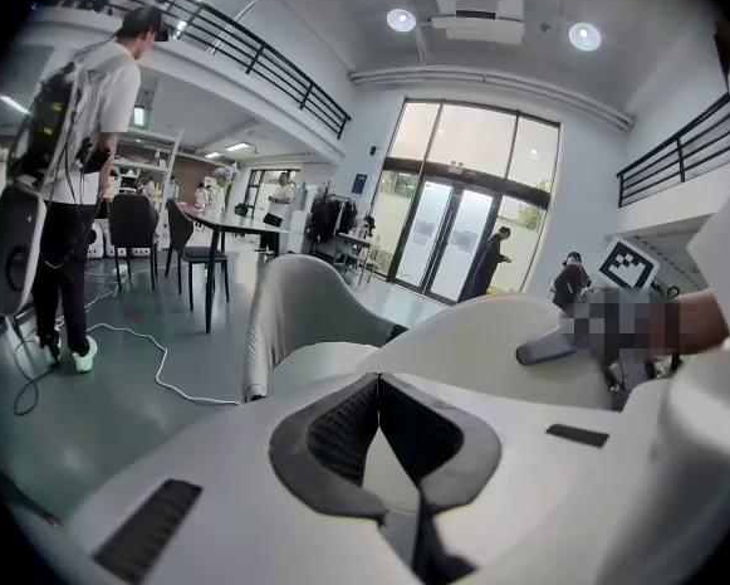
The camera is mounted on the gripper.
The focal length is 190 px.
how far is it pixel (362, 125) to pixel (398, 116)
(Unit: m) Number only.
0.86
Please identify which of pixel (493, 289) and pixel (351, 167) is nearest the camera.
pixel (493, 289)
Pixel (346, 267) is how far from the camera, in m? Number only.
3.61
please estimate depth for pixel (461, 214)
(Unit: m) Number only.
3.19
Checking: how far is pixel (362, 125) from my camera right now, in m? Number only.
3.46
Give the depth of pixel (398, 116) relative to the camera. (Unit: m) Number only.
3.15
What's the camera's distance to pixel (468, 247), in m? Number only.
3.24
